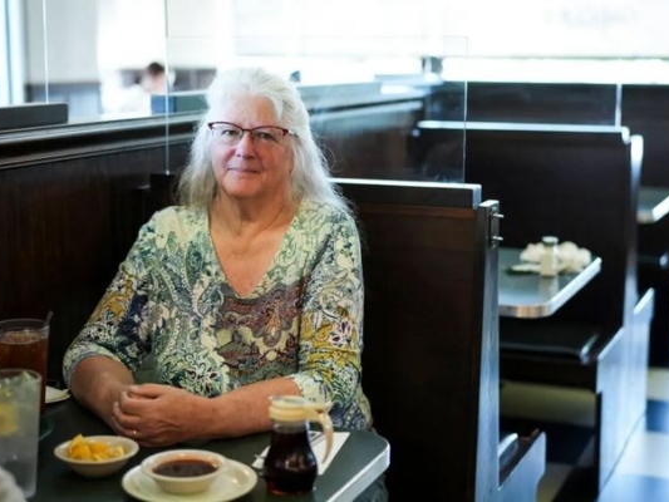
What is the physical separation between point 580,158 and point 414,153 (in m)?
1.06

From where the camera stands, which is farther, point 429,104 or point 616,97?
point 616,97

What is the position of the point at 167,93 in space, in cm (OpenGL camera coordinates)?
(-43, 41, -299)

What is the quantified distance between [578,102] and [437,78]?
1610mm

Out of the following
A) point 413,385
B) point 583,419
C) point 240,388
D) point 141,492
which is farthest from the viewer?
point 583,419

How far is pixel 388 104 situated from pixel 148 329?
181 centimetres

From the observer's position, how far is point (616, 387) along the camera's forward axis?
395cm

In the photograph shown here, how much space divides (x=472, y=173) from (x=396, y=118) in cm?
62

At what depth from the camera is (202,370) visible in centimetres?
227

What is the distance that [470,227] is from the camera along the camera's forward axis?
251 cm

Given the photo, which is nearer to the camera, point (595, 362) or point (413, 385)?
point (413, 385)

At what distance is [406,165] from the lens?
10.7ft

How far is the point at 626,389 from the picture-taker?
13.6ft

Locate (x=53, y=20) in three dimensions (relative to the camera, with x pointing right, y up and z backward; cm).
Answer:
(-107, 87, -436)

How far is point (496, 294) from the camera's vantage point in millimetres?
2618

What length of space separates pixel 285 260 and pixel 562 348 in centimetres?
168

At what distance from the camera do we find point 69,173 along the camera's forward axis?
261cm

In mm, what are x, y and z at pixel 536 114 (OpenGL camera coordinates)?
(902, 608, -5123)

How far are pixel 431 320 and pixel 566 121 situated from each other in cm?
267

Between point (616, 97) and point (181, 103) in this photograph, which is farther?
point (616, 97)

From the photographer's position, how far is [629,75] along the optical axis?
604 centimetres

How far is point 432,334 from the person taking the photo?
2.58 metres

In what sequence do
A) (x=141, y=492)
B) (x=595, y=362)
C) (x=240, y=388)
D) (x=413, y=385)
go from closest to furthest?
(x=141, y=492) → (x=240, y=388) → (x=413, y=385) → (x=595, y=362)
